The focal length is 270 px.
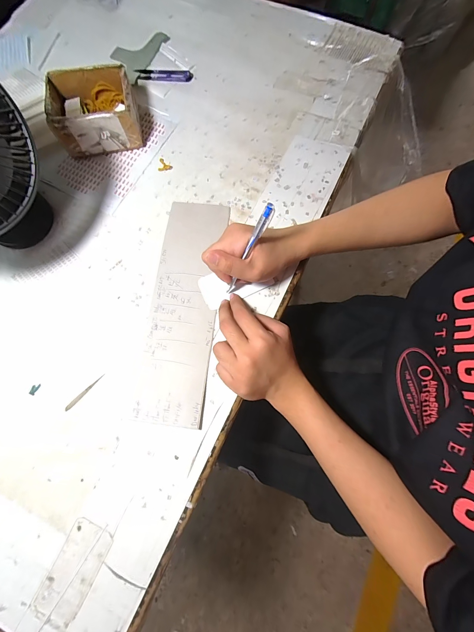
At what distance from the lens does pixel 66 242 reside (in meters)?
0.41

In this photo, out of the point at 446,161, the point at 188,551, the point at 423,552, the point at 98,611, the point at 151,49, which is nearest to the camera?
the point at 423,552

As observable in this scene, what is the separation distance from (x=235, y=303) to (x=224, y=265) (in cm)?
5.8

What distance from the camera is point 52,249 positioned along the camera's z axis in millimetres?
406

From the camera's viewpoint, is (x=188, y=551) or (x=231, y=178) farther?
(x=188, y=551)

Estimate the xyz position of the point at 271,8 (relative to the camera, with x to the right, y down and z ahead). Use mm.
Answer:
(69, -612, 535)

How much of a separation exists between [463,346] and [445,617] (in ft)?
0.71

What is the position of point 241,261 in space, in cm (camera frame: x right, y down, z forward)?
(0.5, -6.5, 31.9)

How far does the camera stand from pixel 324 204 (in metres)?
0.41

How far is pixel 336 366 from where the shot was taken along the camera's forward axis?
1.390ft

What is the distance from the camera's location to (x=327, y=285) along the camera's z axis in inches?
51.53

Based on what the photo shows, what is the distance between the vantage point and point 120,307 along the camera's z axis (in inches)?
14.95

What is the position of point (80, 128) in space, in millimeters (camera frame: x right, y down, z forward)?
(-234, -281, 404)

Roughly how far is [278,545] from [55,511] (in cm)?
106.8

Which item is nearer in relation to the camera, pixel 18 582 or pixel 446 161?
pixel 18 582

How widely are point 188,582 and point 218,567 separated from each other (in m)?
0.12

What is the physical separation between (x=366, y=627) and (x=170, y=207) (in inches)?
60.42

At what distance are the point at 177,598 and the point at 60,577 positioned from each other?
1.02 m

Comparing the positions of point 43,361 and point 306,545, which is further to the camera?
point 306,545

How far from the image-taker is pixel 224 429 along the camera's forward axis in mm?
337

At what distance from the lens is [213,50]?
0.51m

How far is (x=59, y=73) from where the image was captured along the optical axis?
1.370ft

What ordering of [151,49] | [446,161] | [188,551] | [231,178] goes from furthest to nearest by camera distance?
[446,161]
[188,551]
[151,49]
[231,178]
